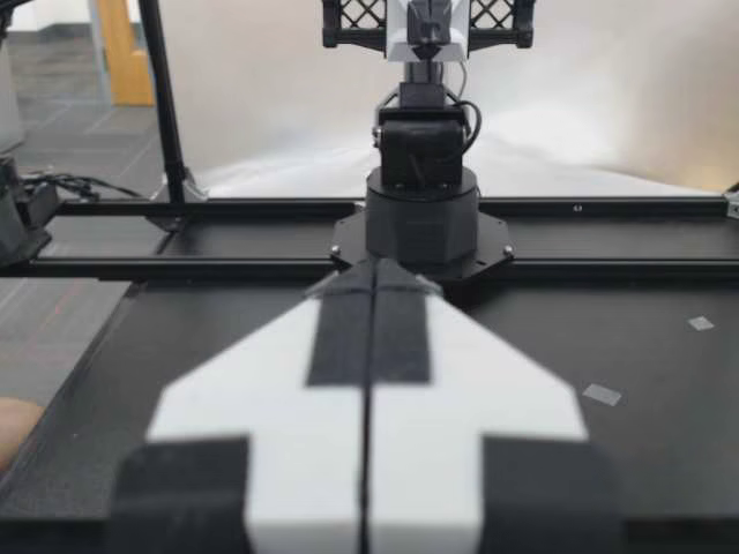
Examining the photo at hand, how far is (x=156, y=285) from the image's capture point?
2.708 feet

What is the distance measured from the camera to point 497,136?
40.79 inches

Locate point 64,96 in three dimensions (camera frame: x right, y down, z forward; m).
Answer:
(-1.754, -1.114, 4.264)

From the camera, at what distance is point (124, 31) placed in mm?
3948

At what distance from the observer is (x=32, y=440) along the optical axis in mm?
597

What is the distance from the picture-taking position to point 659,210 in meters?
0.932

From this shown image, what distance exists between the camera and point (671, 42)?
3.038ft

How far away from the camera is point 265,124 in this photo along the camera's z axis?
100.3 cm

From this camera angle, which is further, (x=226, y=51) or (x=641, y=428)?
(x=226, y=51)

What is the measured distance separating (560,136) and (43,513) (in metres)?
0.791

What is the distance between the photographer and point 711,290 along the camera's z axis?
30.35 inches

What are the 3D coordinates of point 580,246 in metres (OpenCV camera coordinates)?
(0.251, -0.049, 0.862)

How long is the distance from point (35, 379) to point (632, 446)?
5.708ft

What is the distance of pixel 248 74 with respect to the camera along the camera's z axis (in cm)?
97.2

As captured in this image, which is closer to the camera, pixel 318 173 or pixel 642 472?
pixel 642 472

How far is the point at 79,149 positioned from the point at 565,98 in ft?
9.531

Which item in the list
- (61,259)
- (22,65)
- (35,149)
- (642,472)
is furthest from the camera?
(22,65)

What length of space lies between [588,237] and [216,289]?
0.442 meters

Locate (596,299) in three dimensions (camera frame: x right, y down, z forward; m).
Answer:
(0.238, 0.012, 0.760)

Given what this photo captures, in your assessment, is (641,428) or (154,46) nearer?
(641,428)

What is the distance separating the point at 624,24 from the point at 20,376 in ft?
5.560

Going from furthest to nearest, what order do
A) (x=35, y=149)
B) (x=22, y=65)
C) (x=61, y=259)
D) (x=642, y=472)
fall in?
(x=22, y=65), (x=35, y=149), (x=61, y=259), (x=642, y=472)

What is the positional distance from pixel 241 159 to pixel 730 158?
0.657m
